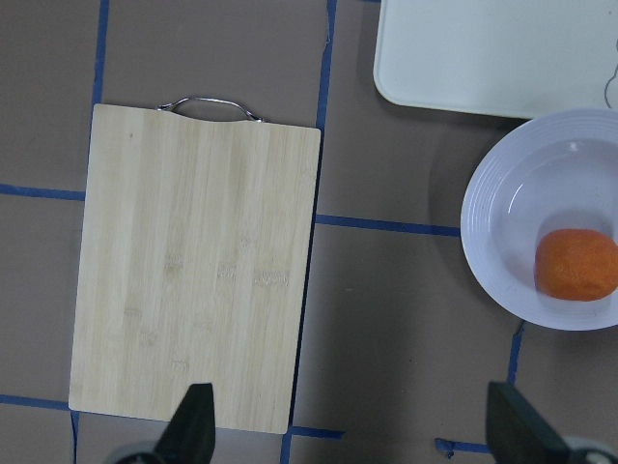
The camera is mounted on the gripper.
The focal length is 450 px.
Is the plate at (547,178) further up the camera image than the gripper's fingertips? Yes
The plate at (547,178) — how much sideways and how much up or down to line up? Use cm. Right 23.9 centimeters, up 8.2 centimeters
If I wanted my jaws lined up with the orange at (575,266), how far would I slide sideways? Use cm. Right 24.7 centimeters
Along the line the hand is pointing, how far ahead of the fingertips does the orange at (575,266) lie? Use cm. ~27.8 centimeters
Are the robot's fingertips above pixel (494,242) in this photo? No
